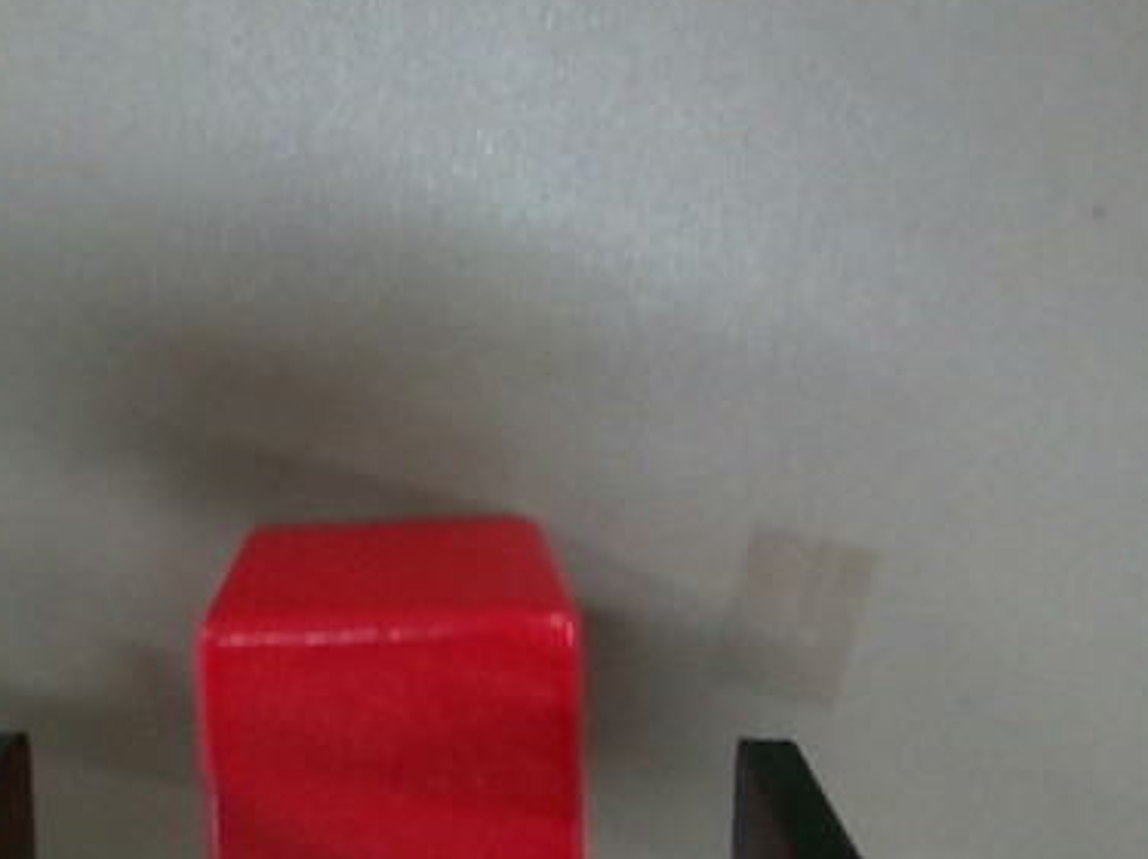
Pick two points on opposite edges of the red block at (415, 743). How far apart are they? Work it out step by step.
True span ≈ 4.7 cm
Edge pixels: (203, 752), (579, 737)
Apparent span = √((579 - 203)² + (752 - 737)²) = 376 px
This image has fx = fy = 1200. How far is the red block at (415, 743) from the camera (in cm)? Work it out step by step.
Depth = focal length × true span / apparent span = 1200 × 4.7 / 376 = 15.0 cm
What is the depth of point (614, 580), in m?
0.201
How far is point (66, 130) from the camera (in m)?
0.187
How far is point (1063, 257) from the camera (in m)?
0.199
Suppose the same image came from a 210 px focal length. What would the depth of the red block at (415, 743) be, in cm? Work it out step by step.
Depth = focal length × true span / apparent span = 210 × 4.7 / 376 = 2.6 cm
